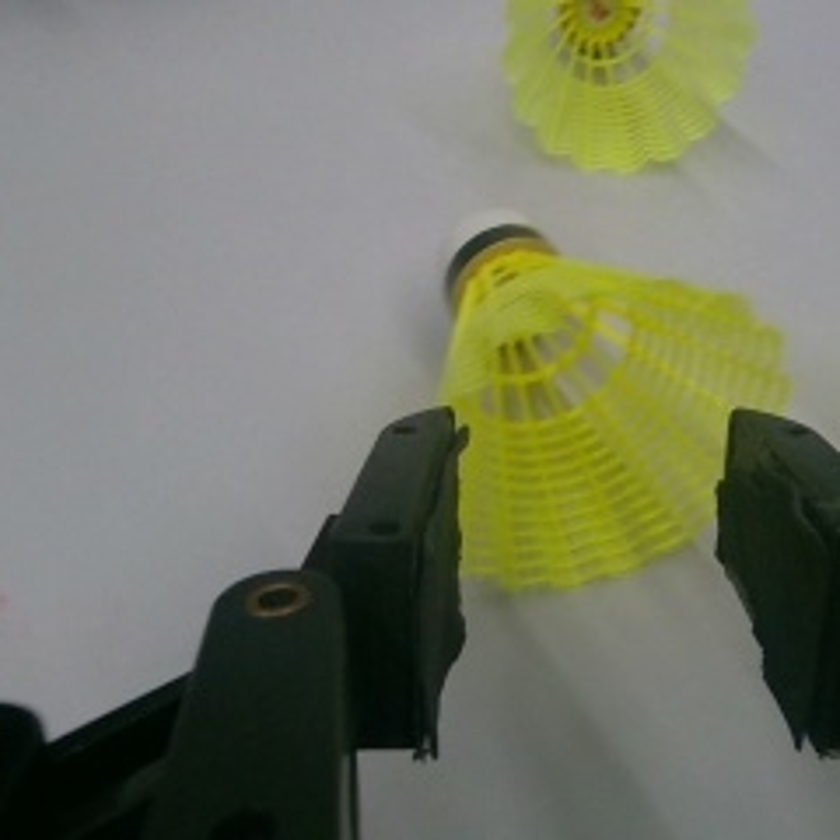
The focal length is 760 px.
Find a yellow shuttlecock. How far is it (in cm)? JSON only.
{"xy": [624, 68], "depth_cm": 21.4}
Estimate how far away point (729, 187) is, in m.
0.218
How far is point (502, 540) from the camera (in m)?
0.143
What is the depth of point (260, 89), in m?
0.222
